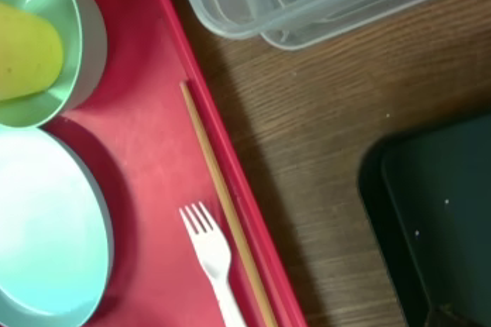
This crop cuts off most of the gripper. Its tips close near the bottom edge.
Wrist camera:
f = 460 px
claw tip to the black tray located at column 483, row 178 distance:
214 mm
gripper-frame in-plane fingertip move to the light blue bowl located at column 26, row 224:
left 150 mm; down 141 mm
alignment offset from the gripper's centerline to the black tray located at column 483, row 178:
right 150 mm; down 40 mm
